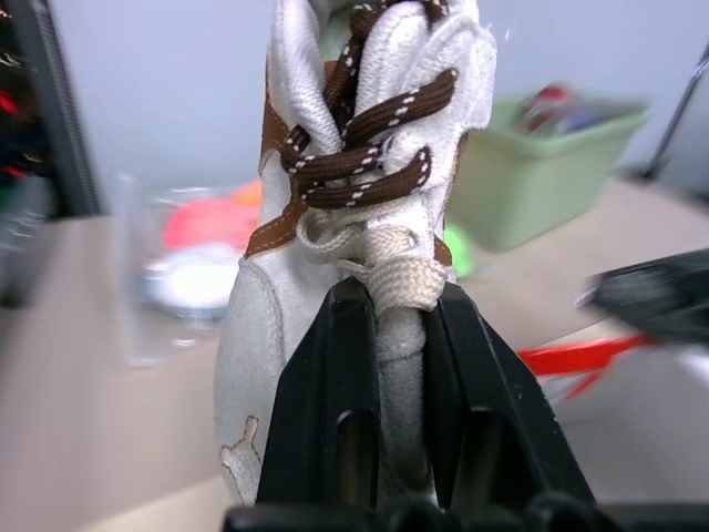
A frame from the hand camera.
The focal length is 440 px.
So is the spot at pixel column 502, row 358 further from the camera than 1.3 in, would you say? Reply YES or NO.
YES
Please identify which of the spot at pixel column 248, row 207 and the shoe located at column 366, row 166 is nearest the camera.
the shoe located at column 366, row 166
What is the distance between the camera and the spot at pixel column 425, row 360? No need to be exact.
0.07 m
